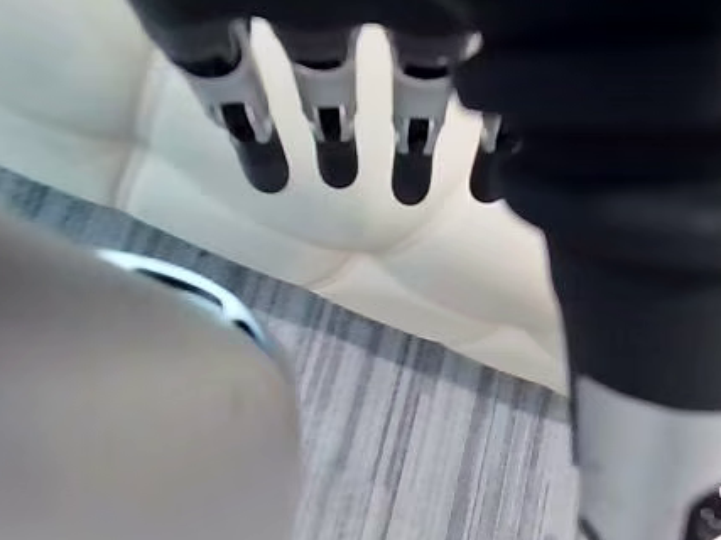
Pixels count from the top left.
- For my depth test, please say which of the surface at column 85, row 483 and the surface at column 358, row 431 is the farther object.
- The surface at column 358, row 431, by depth.
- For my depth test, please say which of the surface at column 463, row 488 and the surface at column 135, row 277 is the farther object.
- The surface at column 463, row 488, by depth.
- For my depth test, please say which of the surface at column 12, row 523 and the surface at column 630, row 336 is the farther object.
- The surface at column 12, row 523, by depth.
